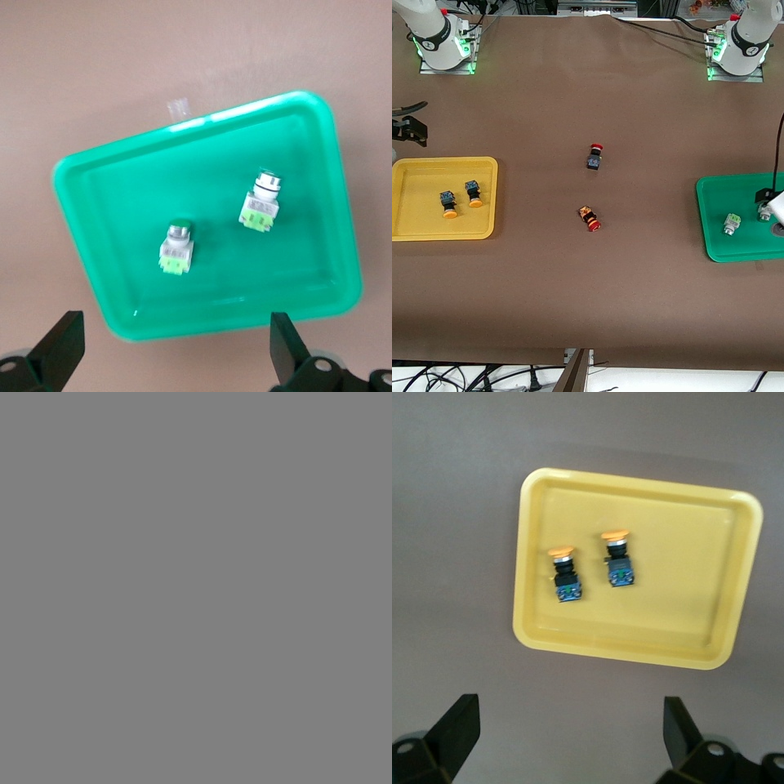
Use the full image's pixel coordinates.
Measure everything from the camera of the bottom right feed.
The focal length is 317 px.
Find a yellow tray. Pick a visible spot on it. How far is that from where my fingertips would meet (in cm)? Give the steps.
Where the fingertips would meet: at (574, 704), depth ≈ 16.4 cm
Yellow tray: at (693, 604), depth ≈ 48.9 cm
Ahead = object depth - fingertip depth = 48.9 - 16.4 = 32.5 cm
Right of the fingertips ≈ 16.1 cm
Down from the fingertips ≈ -3.6 cm
Straight-line distance = √(ahead² + right² + down²) = √(32.5² + 16.1² + (-3.6)²) = 36.4 cm
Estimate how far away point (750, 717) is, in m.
0.530
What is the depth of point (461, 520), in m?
0.473
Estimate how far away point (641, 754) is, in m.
0.557
